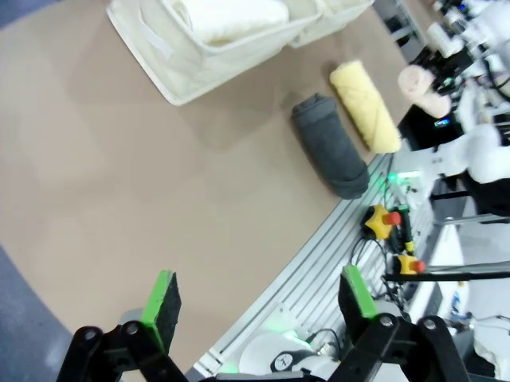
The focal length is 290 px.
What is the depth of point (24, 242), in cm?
27.7
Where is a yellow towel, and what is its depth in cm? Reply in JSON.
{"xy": [358, 93], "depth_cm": 57.3}
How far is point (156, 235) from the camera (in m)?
0.373
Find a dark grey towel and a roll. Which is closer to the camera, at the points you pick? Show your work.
Dark grey towel: at (333, 153), depth ≈ 49.5 cm
Roll: at (217, 21), depth ≈ 38.8 cm
Comparison: 38.8 < 49.5
Closer to the camera: roll
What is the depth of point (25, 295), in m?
0.839
